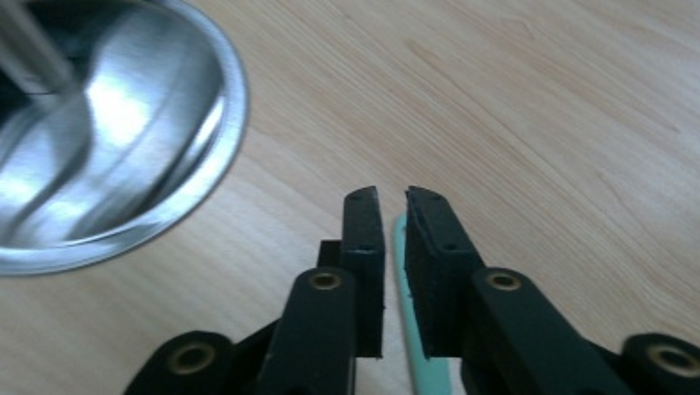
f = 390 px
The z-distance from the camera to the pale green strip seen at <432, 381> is 5.5 inches.
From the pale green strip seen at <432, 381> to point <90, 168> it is 6.2 inches.
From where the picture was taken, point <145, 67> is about 7.0 inches away.
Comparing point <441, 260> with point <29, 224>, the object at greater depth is point <29, 224>.
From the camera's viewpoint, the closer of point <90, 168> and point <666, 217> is point <90, 168>.
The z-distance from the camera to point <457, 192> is 6.8 inches.
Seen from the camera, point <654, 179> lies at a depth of 7.5 inches.
